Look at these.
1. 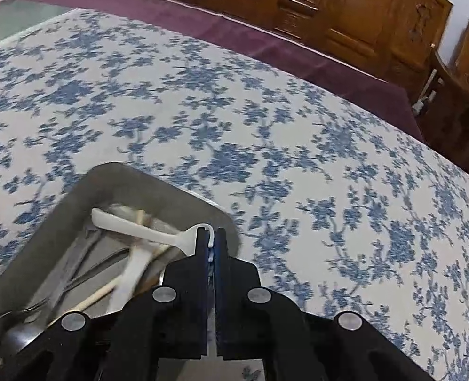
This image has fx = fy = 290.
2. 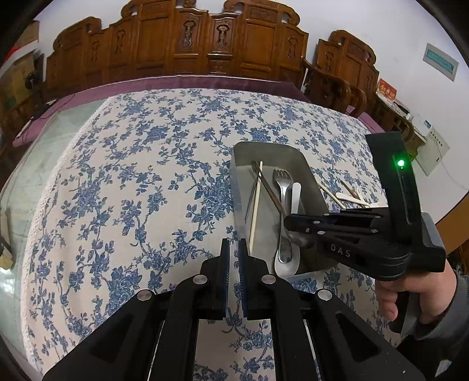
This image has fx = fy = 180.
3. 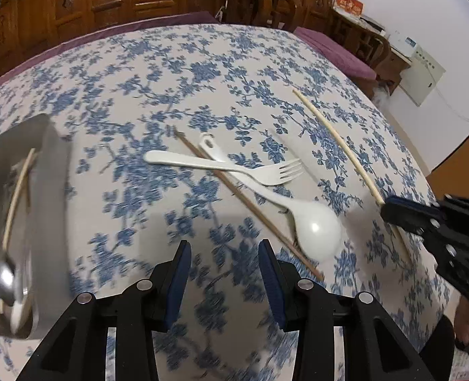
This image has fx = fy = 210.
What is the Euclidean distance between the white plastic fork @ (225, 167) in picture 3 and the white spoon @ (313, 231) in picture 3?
10.1cm.
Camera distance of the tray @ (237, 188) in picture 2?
25.6cm.
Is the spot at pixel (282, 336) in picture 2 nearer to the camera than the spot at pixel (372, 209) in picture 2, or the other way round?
The spot at pixel (282, 336) in picture 2.
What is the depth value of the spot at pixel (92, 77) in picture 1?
34.9cm.
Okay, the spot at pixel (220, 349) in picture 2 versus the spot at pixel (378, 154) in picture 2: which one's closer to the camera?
The spot at pixel (378, 154) in picture 2.
